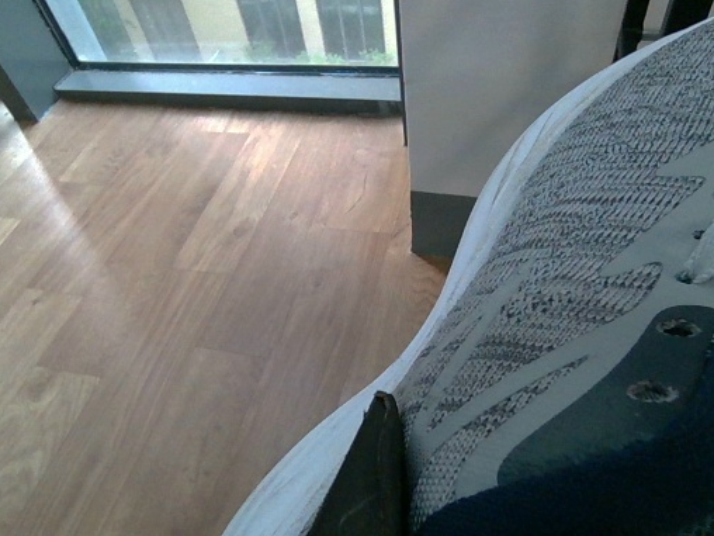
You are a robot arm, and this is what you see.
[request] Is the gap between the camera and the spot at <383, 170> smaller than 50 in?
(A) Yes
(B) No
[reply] A
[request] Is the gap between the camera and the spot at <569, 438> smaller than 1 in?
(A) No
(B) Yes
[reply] A
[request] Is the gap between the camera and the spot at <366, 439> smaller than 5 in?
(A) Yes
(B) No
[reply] A
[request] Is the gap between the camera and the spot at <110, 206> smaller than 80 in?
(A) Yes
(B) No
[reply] A
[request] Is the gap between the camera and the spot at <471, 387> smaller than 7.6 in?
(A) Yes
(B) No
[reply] A
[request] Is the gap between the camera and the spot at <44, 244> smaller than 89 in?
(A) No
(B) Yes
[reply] B
